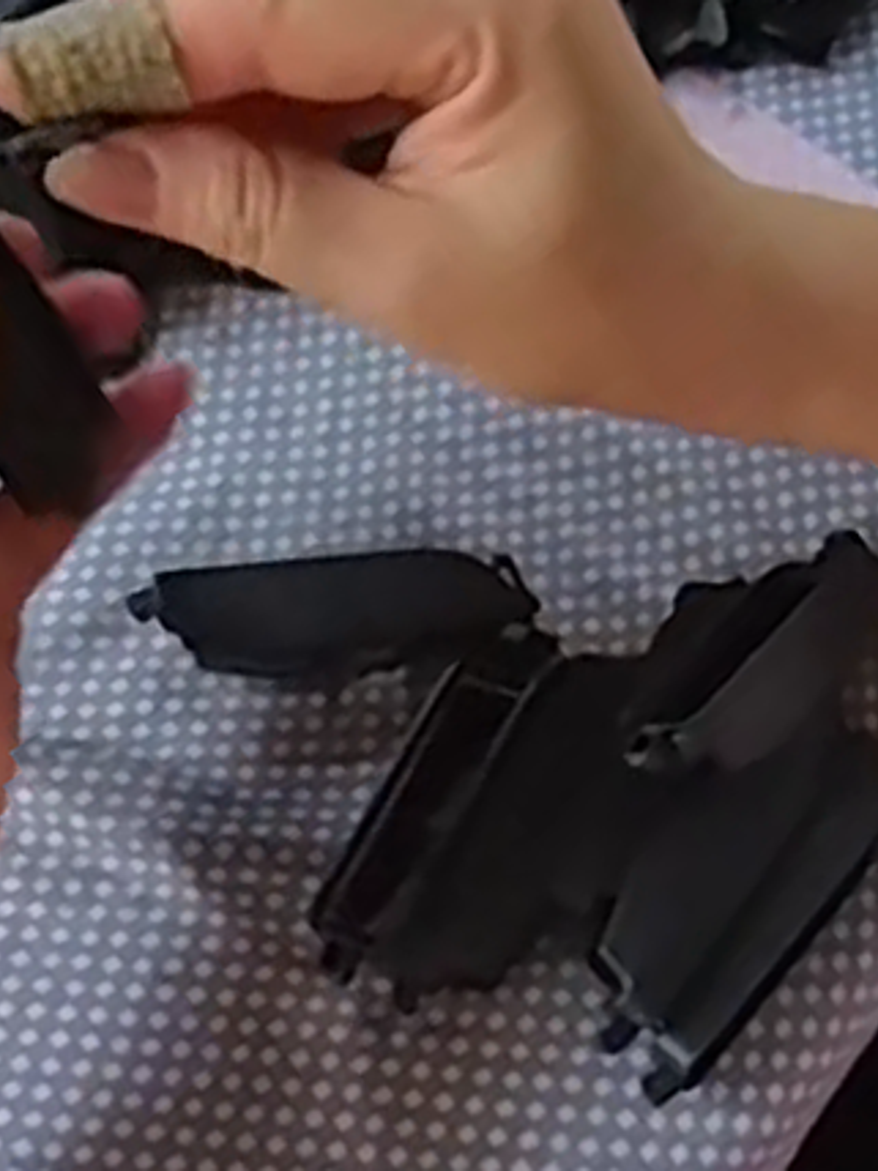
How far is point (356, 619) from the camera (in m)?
0.319
